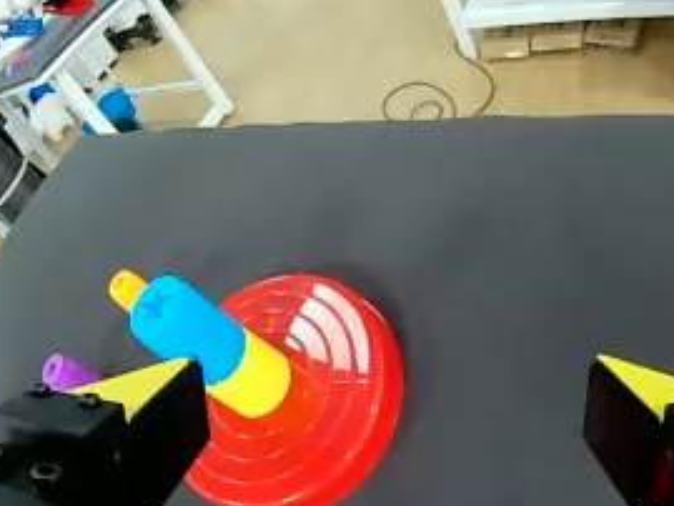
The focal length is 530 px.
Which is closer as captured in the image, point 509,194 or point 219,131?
point 509,194

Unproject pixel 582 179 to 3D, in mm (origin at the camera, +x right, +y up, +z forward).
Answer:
(168, 49, 335)

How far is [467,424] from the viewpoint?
0.929ft

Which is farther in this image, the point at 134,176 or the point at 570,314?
the point at 134,176

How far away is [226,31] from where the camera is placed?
301.4 cm

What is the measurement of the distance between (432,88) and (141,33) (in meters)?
2.945

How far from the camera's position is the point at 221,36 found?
300.2 cm

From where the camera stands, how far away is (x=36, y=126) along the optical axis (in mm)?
3286

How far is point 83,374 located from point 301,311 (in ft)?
0.725

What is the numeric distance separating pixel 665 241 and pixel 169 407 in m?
0.295

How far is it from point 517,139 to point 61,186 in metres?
0.695

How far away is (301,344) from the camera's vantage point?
342 millimetres

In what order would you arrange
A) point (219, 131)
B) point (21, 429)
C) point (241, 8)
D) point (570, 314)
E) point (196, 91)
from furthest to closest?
point (241, 8) > point (196, 91) > point (219, 131) > point (570, 314) > point (21, 429)

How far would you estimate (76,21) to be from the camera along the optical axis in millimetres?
2102

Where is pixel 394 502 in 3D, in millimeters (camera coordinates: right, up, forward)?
(28, -143, 277)

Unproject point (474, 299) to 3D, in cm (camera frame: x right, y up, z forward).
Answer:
(8.6, -3.0, 32.6)

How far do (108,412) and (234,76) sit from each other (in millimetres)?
2665

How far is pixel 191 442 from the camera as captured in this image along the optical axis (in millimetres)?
110

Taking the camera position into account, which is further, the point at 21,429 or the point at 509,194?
the point at 509,194

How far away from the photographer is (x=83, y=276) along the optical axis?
575 mm

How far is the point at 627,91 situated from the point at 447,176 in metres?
1.230

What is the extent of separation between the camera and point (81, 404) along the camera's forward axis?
0.269 feet

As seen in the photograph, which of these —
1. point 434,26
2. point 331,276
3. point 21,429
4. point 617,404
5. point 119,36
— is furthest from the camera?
point 119,36
